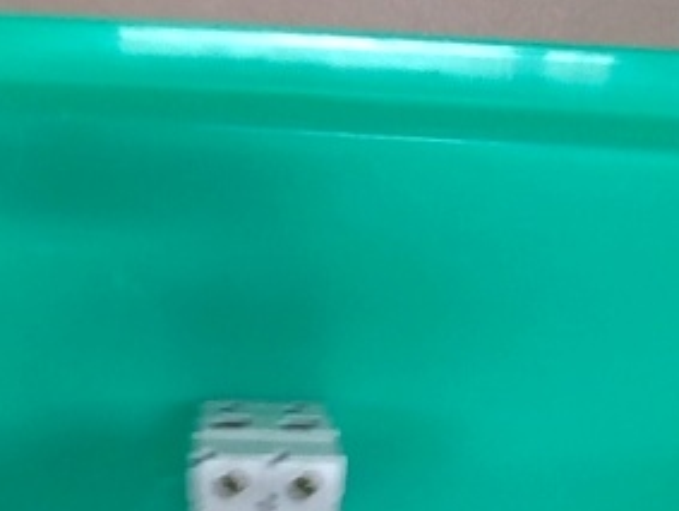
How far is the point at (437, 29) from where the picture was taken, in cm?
approximately 24.4 cm

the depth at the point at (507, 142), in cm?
approximately 25.0 cm

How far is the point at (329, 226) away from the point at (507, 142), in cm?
approximately 4.9 cm

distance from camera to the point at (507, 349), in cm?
approximately 26.4 cm

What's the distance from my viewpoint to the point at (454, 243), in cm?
approximately 25.5 cm

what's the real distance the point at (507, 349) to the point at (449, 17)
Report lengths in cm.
approximately 8.9 cm

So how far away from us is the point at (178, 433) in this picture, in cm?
approximately 26.0 cm

